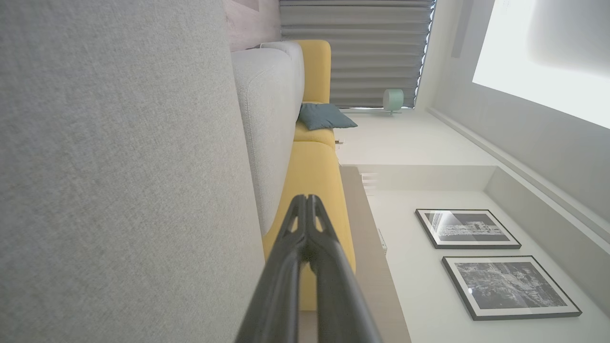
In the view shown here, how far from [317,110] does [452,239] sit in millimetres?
1482

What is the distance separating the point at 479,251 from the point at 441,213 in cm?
42.4

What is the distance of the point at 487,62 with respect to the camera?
2.472 meters

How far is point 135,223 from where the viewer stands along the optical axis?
16.6cm

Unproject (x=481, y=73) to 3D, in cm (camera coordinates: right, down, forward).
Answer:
(200.7, -124.5, 257.6)

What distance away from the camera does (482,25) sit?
2.588m

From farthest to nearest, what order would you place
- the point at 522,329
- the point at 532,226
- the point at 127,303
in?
the point at 532,226, the point at 522,329, the point at 127,303

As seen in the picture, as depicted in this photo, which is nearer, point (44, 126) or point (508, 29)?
point (44, 126)

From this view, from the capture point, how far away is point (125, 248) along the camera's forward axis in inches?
6.22

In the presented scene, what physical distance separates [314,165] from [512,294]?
1370 mm

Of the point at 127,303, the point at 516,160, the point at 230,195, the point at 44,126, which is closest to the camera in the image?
the point at 44,126

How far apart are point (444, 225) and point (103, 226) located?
2097mm

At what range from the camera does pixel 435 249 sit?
1.629 m

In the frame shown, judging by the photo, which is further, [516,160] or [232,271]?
[516,160]

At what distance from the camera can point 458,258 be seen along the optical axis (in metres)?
1.521

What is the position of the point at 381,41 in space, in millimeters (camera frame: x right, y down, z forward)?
(1111, -2031, 3315)

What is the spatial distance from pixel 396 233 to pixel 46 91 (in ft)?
6.253

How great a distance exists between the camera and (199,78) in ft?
0.837

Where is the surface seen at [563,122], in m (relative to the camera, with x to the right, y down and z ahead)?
(2.043, -0.471, 1.729)

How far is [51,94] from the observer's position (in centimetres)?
11.0

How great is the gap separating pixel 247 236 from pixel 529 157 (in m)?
2.696

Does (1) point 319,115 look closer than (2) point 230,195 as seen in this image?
No

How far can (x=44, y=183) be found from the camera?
110 mm
